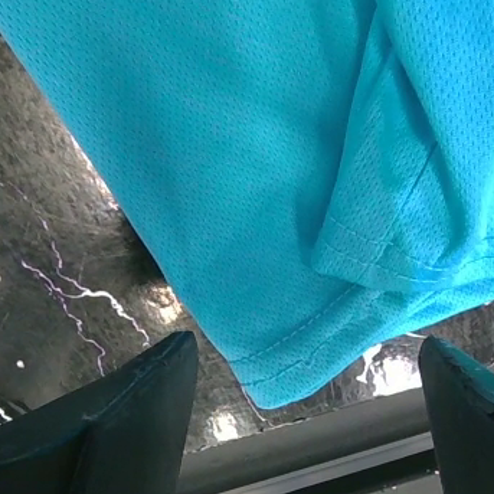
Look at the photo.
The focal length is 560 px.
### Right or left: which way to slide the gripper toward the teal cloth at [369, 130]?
right

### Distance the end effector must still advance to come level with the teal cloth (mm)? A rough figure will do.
29 mm

